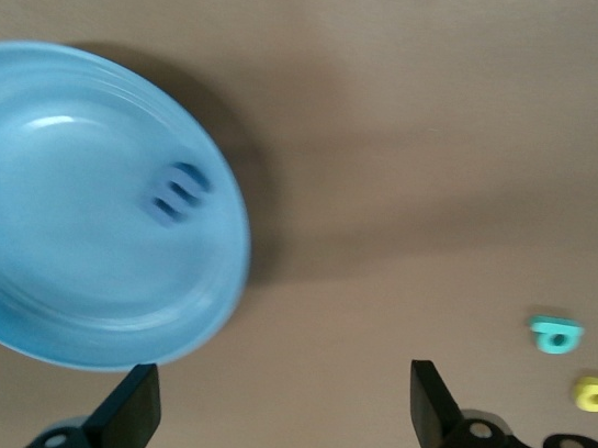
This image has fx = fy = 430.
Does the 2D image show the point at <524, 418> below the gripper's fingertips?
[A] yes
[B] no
A
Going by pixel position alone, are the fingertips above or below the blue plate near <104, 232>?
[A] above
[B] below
B
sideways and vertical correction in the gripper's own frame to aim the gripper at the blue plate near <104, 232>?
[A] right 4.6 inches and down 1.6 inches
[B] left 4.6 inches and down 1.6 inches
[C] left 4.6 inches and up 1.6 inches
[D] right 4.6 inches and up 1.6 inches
C
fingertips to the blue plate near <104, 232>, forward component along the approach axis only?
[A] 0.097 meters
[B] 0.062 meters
A
